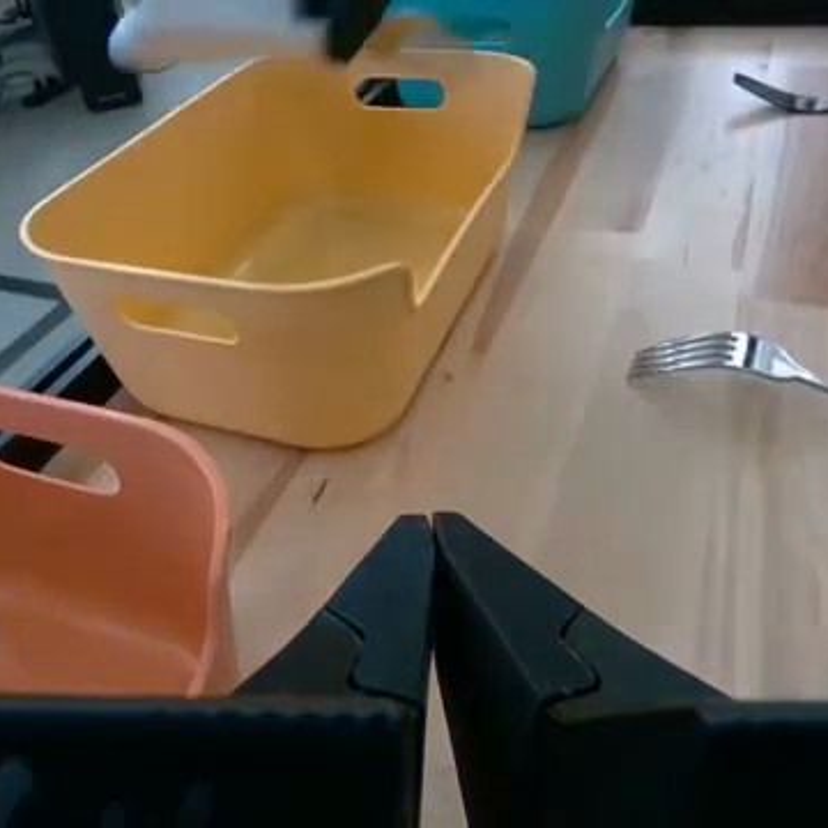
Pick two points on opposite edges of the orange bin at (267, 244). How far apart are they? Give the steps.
Physical size ≈ 20.6 cm
Edge pixels: (123, 377), (529, 99)
Apparent size = √((529 - 123)² + (377 - 99)²) = 492 px
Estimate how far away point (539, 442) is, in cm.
26.5
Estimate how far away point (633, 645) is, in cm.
6.7
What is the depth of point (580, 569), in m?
0.224
